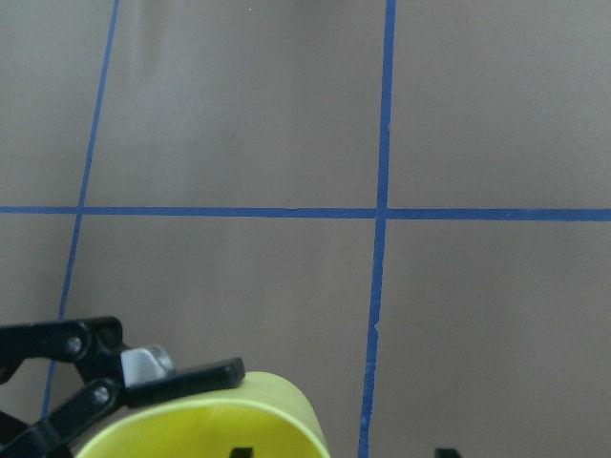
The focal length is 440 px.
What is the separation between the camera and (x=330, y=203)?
0.43 metres

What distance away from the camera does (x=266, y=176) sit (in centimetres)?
46.9

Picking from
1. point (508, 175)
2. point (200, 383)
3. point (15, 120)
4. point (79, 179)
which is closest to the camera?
point (200, 383)

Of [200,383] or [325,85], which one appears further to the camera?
[325,85]

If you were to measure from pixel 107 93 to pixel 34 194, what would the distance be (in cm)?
17.4

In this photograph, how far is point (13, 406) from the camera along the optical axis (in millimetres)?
548

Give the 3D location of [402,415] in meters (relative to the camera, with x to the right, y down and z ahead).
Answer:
(0.082, 0.160, 0.373)

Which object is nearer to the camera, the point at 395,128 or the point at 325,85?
the point at 395,128

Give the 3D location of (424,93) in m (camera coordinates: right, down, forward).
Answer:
(0.113, -0.127, 0.418)

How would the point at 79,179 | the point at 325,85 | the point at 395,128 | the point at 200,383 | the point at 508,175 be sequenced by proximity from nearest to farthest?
the point at 200,383, the point at 508,175, the point at 395,128, the point at 325,85, the point at 79,179

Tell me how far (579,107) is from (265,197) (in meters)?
0.30

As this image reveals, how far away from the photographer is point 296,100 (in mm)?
472

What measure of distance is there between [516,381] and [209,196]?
0.35 m

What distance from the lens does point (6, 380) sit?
0.521 feet

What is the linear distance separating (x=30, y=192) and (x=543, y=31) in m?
0.65

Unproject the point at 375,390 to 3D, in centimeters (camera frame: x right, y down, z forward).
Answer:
(6.1, 14.3, 38.6)

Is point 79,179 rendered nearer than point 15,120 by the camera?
Yes

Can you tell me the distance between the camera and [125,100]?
1.880 ft

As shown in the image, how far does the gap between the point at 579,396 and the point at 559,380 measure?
17 mm

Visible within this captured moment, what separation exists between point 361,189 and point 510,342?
0.605 feet

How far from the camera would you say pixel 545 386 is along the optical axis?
0.34 meters

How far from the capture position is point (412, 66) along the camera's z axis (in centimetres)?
42.8

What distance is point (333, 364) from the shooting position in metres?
0.40
